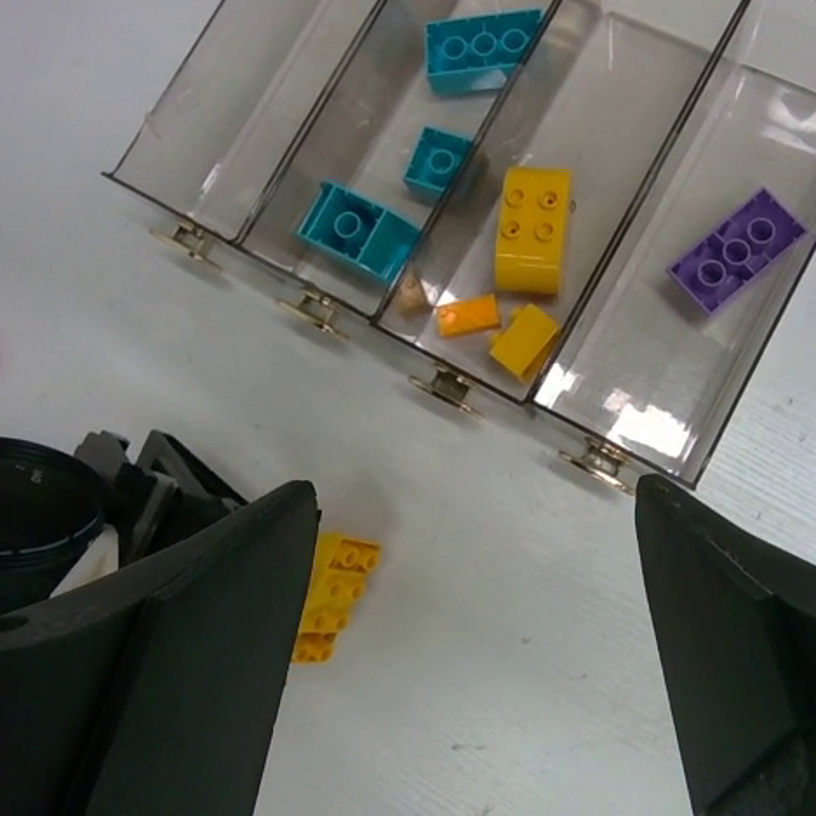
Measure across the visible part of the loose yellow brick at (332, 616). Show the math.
Real size ≈ 6.2 cm
Opposite edges: (323, 662), (350, 538)
Size in pixels = sqrt((350 - 323)^2 + (662 - 538)^2) = 127 px
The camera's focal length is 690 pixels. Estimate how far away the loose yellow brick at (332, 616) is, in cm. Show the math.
Distance = focal length * real size / size in pixels = 690 * 6.2 / 127 = 33.7 cm
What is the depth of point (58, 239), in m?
0.406
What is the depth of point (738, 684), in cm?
8.6
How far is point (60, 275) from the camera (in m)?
0.402
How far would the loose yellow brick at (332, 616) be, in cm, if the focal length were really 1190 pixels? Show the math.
Distance = focal length * real size / size in pixels = 1190 * 6.2 / 127 = 58.1 cm
